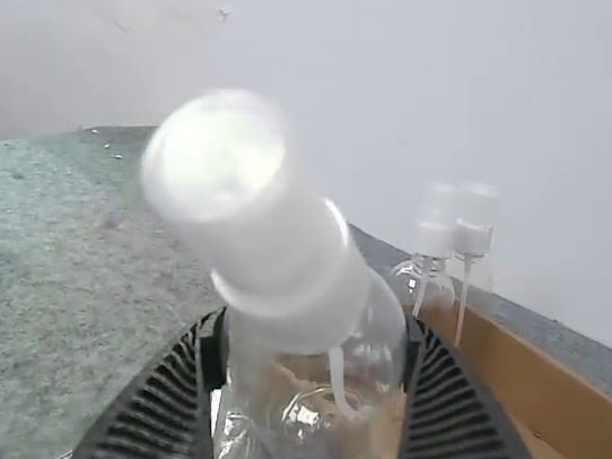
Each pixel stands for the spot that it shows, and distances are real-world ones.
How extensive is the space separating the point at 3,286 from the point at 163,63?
497 millimetres

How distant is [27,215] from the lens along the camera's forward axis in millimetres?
506

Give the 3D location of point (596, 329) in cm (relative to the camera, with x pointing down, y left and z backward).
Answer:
(9.0, -26.1, -44.7)

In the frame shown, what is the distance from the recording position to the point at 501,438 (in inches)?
3.25

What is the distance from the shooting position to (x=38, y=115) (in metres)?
1.099

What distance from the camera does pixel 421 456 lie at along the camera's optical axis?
8.3 cm

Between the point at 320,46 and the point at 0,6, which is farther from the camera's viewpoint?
the point at 0,6

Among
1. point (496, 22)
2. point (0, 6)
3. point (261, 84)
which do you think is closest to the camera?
point (496, 22)

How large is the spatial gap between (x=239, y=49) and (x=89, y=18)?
372 millimetres

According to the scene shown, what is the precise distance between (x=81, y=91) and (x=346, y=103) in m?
0.596

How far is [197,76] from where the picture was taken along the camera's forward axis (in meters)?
0.749

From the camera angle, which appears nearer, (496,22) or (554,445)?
(554,445)

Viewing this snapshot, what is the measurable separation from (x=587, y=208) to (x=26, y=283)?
18.39 inches

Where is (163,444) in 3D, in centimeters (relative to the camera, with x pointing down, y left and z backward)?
(3.6, 2.4, -8.7)

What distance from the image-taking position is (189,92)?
770mm

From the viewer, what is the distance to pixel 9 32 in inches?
43.33

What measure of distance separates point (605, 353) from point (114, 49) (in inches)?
32.67

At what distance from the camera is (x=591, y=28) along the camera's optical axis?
408 millimetres

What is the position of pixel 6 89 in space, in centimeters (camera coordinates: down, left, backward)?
(-31.1, 66.5, -117.0)

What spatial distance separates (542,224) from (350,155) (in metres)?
0.233

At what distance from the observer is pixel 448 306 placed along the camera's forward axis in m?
0.337

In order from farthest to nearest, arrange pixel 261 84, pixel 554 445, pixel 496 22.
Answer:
1. pixel 261 84
2. pixel 496 22
3. pixel 554 445
